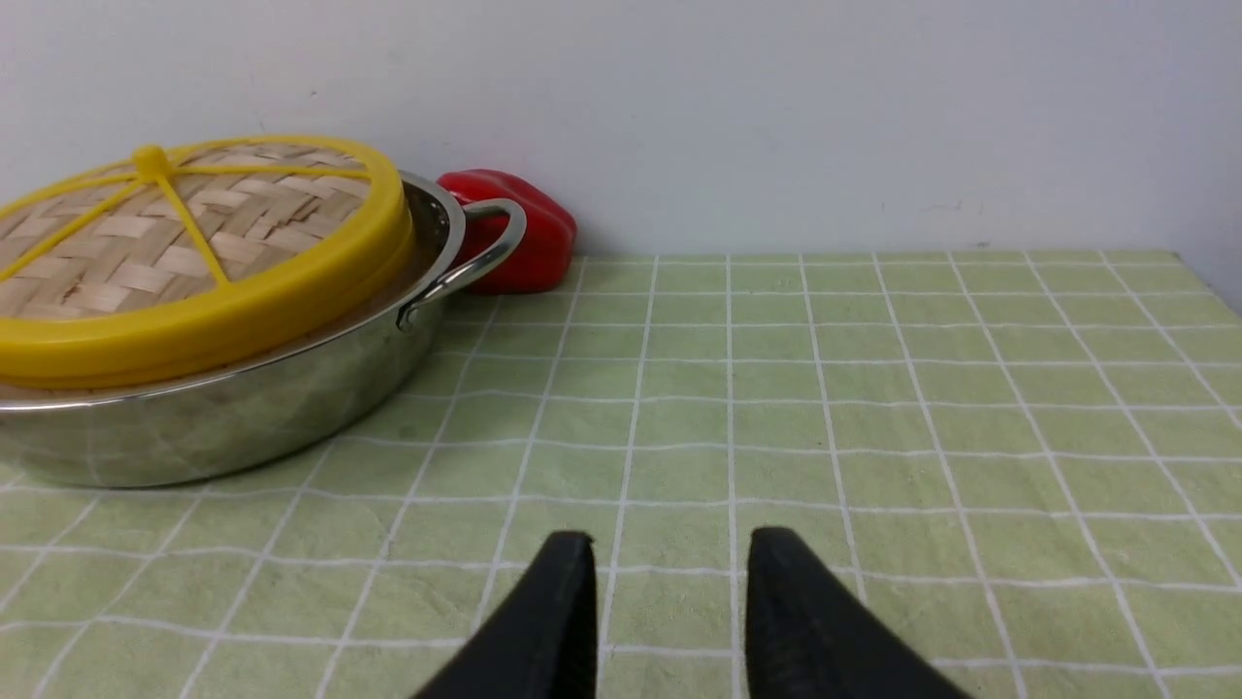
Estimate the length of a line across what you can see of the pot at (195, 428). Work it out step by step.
Real span ≈ 24.9 cm
Opposite edges: (38, 476), (524, 224)
Apparent span = √((524 - 38)² + (476 - 224)²) = 547 px
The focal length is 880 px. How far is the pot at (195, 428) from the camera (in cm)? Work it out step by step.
Distance = focal length × real span / apparent span = 880 × 24.9 / 547 = 40.1 cm
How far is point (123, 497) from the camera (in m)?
0.405
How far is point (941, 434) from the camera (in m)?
0.417
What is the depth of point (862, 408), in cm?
43.9
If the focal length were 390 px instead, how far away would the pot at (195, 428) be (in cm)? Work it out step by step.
Distance = focal length × real span / apparent span = 390 × 24.9 / 547 = 17.8 cm
